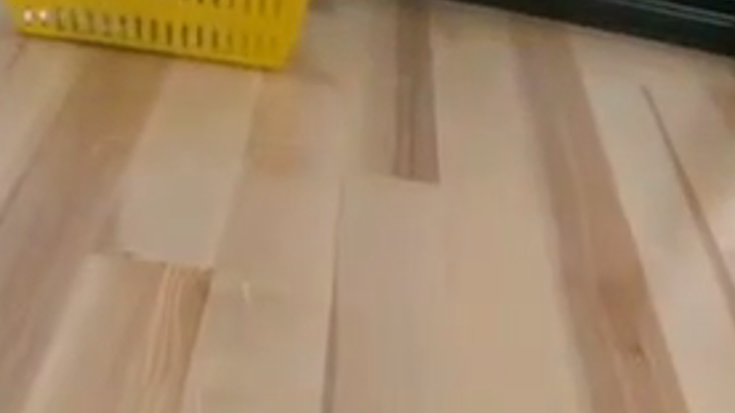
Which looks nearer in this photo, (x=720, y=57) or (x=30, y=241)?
(x=30, y=241)

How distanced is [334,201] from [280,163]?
33 mm

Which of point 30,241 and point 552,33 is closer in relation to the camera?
point 30,241

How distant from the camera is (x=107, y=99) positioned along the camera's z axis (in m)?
0.410

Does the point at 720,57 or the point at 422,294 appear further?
the point at 720,57

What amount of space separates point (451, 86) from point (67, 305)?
0.821 feet

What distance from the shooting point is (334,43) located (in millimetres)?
493

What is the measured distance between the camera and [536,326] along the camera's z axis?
0.327m

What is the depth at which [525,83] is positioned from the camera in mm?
494

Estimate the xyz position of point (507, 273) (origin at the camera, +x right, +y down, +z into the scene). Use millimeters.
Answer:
(58, 27, 351)

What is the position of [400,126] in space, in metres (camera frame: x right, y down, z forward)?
(0.018, -0.038, 0.434)

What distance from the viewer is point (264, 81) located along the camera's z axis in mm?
446

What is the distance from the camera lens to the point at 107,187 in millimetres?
357

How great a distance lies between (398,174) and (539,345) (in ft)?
0.378

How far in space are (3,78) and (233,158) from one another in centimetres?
11.0

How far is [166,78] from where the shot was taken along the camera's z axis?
43.2 centimetres

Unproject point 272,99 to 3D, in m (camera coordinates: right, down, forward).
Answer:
(-0.044, -0.050, 0.433)

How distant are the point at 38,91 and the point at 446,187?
18.3 cm

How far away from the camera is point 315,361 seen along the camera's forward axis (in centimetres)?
29.5

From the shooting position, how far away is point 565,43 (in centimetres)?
54.9

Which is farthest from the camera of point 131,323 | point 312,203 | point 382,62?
point 382,62

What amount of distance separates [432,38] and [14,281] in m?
0.294

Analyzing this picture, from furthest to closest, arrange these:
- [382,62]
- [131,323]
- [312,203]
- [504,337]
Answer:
[382,62]
[312,203]
[504,337]
[131,323]
